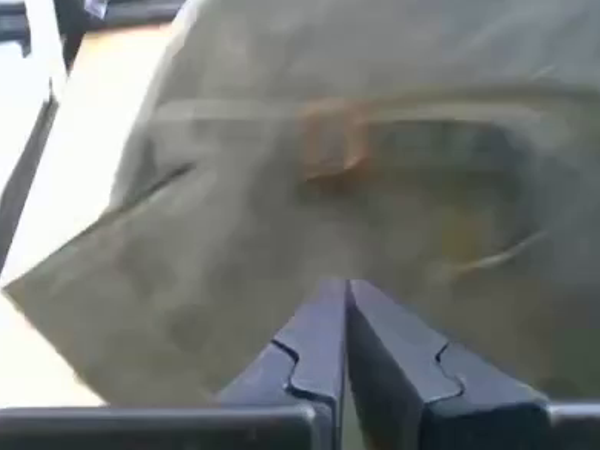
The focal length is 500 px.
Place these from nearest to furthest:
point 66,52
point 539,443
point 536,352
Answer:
point 539,443
point 536,352
point 66,52

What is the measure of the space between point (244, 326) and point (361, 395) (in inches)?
2.62

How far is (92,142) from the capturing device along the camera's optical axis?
0.502 meters

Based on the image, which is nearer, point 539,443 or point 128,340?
point 539,443

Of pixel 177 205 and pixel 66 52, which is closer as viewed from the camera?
pixel 177 205

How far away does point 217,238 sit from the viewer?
0.502 ft

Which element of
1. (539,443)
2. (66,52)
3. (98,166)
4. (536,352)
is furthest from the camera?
(66,52)

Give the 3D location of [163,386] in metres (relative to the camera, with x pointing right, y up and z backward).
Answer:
(-0.040, -0.047, -0.147)

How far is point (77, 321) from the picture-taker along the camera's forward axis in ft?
0.480

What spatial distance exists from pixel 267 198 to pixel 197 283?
0.033 metres

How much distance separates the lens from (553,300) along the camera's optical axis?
0.141 metres

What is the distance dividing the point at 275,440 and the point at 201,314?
120 mm

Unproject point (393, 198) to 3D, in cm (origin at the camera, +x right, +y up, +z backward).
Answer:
(2.8, 0.8, -15.1)

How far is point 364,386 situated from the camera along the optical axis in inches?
3.50

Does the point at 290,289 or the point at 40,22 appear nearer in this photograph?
the point at 290,289

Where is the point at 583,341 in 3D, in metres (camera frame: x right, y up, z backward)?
(0.079, -0.032, -0.138)

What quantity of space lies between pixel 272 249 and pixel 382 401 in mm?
81

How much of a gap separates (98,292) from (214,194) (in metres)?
0.045

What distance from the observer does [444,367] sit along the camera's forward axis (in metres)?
0.067

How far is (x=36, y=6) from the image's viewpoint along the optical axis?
532 mm

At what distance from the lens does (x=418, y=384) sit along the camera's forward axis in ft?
0.209

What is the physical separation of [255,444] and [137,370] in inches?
4.86

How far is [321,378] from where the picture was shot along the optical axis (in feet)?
0.211
